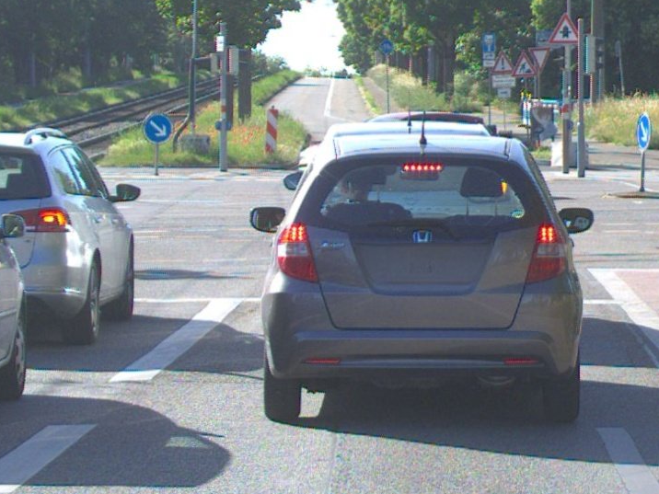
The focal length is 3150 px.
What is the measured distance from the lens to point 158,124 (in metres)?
78.1

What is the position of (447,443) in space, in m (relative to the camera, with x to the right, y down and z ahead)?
(0.58, 0.96, 15.53)

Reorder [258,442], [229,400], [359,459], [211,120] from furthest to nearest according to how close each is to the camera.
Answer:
[211,120]
[229,400]
[258,442]
[359,459]

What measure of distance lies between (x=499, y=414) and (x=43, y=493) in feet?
14.2

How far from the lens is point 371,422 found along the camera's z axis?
53.9 feet

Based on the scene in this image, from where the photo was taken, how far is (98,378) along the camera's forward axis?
19.1 m

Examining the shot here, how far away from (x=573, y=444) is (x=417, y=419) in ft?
4.56

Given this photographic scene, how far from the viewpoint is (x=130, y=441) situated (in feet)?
50.7

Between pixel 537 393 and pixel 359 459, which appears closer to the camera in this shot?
pixel 359 459

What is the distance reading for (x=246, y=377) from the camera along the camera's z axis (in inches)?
754

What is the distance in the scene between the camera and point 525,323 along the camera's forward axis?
1610 centimetres

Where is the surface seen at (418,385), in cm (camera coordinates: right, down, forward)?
(46, 72, 1644)

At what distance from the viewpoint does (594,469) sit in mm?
14373

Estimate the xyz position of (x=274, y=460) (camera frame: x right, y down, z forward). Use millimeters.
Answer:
(-254, 983, 14675)

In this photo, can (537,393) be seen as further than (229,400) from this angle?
No

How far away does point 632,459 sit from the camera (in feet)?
48.9

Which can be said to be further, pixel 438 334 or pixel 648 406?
pixel 648 406

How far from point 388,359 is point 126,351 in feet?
19.0

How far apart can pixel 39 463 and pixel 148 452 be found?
2.19 ft

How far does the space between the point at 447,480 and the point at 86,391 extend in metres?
4.95

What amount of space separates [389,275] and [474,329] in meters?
0.51

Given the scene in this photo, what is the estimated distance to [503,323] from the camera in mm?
16088

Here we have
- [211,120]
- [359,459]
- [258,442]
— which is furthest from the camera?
[211,120]
